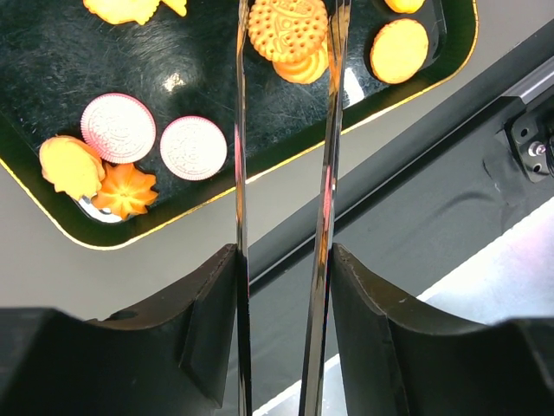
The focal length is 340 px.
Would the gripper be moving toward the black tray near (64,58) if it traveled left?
Yes.
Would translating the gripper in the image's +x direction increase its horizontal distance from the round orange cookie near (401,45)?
No.
